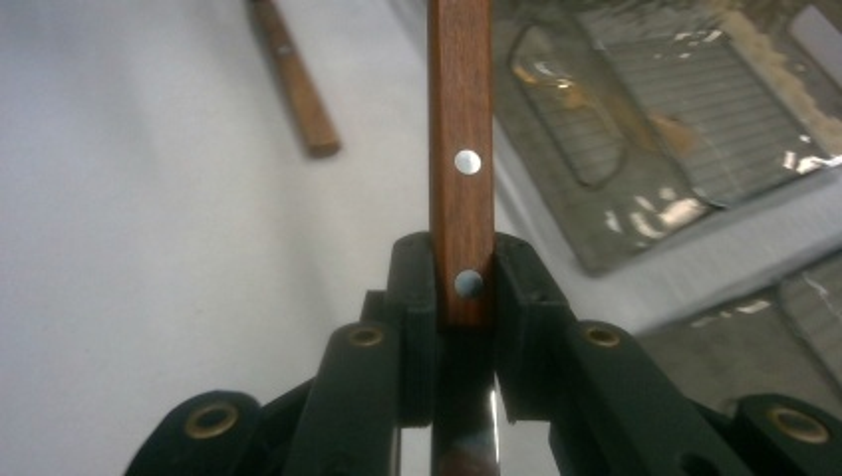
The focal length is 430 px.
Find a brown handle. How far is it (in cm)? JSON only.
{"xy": [471, 133], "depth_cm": 8.1}
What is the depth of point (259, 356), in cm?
16.5
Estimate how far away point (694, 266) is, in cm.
24.0
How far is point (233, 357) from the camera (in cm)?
16.3
